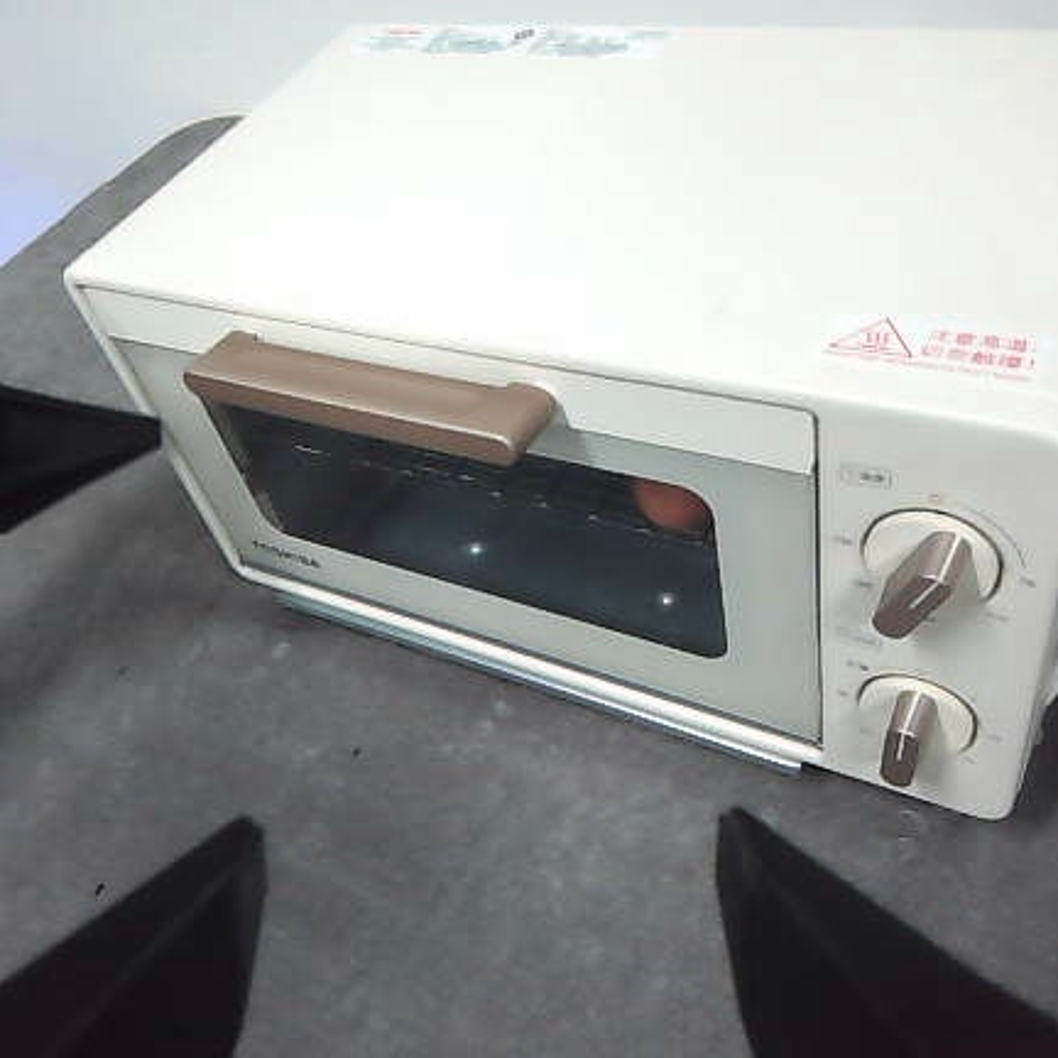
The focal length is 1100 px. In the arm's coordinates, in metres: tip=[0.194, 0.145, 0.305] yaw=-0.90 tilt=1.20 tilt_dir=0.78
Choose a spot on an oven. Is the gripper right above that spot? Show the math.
Oven: at (711, 194)
Where the gripper would land: below the picture
Error right in the picture ≈ 0.055 m
Error up in the picture ≈ 0.279 m
Picture right, in the arm's axes = (cos(yaw), sin(yaw)) = (cos(-0.90), sin(-0.90)) = (0.622, -0.783)
Picture up, in the arm's axes = (-sin(yaw), cos(yaw)) = (0.783, 0.622)
Move = error right · picture right + error up · picture up = 0.055 · (0.622, -0.783) + 0.279 · (0.783, 0.622) = (0.253, 0.130) m
New position = tip + move = (0.194, 0.145) + (0.253, 0.130) = (0.447, 0.275) m
Length of the move = √(0.253² + 0.130²) = 0.284 m
Lined up (within 0.02 m)? 0.284 ≥ 0.02, so no
